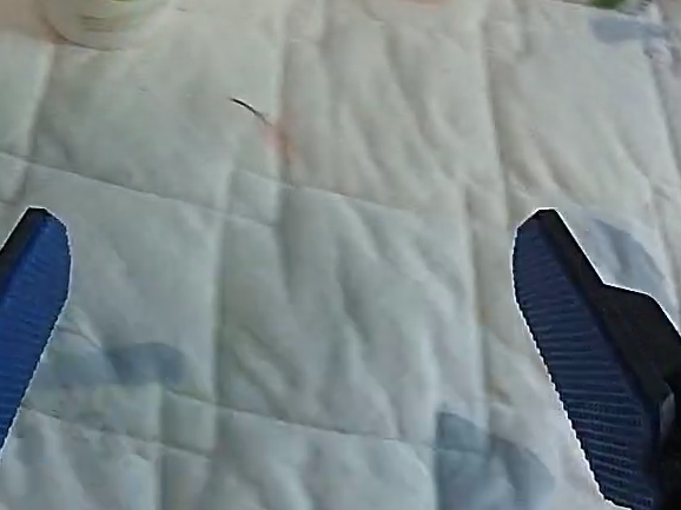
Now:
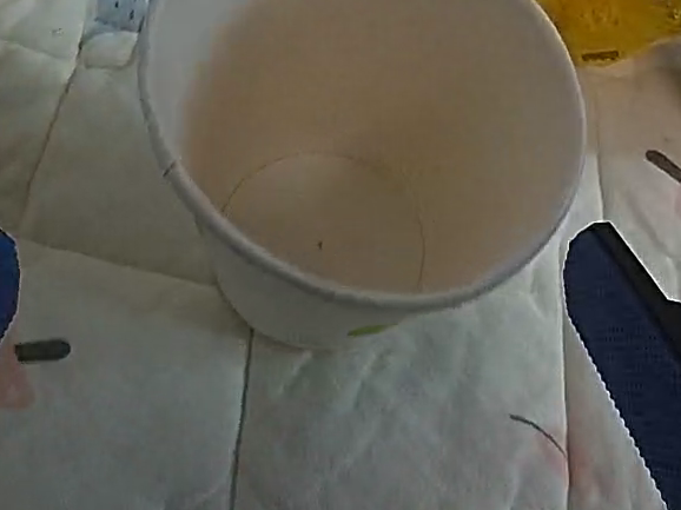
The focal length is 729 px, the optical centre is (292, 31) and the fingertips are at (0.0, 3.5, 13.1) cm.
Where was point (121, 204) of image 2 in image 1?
out of view
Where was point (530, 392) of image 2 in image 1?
[249, 86]
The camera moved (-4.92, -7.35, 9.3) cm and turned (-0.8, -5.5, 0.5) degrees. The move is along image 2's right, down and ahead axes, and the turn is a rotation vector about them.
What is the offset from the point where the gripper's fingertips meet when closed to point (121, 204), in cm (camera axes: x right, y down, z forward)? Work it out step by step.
In image 1: out of view, so can't triangulate
Depth by eye ≈ 18.4 cm
Right of the camera ≈ -4.5 cm
Down from the camera ≈ 4.5 cm
Offset = (right, down, depth) - fingertips = (-4.5, 4.5, 18.4) - (0.0, 3.5, 13.1) = (-4.5, 1.0, 5.3) cm
Would the fingertips close on that exact spot? no
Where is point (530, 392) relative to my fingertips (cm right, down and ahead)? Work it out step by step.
In image 1: (249, 86)
Lens distortion: too large to triangulate
Depth by eye ≈ 15.9 cm
Right of the camera ≈ 6.0 cm
Down from the camera ≈ 9.0 cm
Offset = (right, down, depth) - fingertips = (6.0, 9.0, 15.9) - (0.0, 3.5, 13.1) = (6.0, 5.5, 2.8) cm
Would the fingertips close on that exact spot? no
